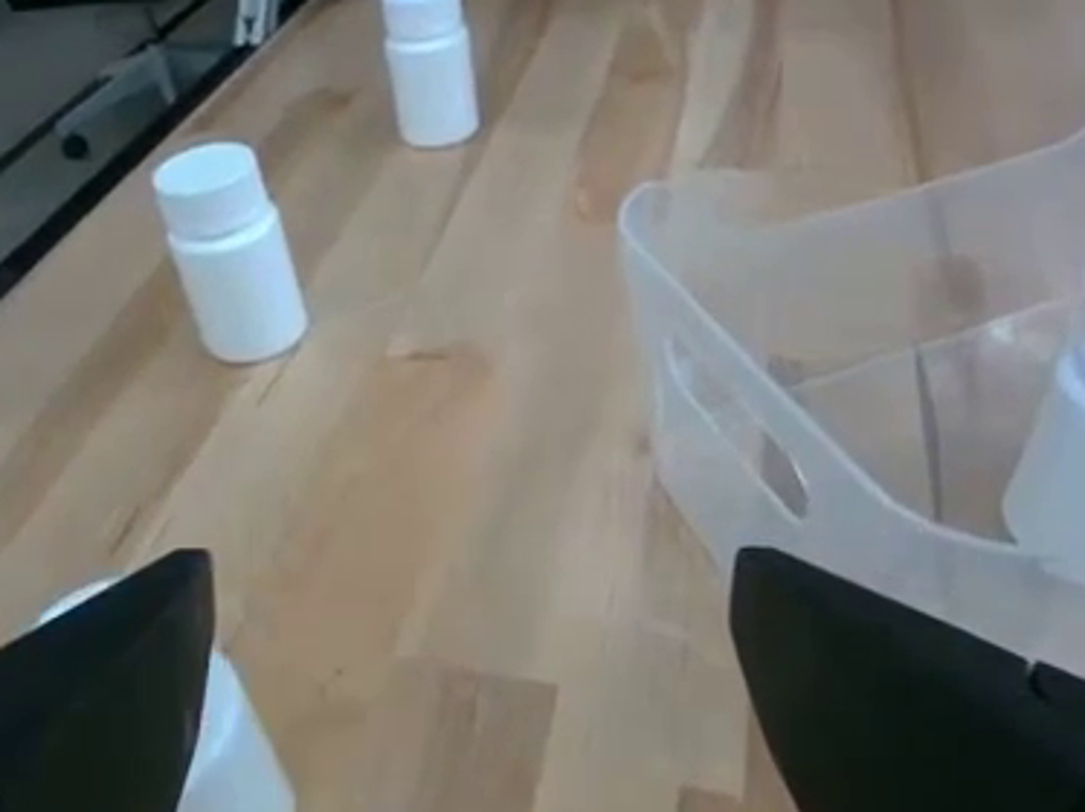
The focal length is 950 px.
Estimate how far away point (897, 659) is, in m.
0.078
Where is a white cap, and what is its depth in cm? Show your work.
Position in the image: (422, 4)
Opposite edges: (383, 14), (460, 1)
Span in pixels = √((460 - 383)² + (14 - 1)²) = 78 px
Real span ≈ 3.6 cm
Distance from the camera = focal length × real span / span in pixels = 950 × 3.6 / 78 = 43.8 cm
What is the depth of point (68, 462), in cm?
32.8
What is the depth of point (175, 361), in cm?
36.4
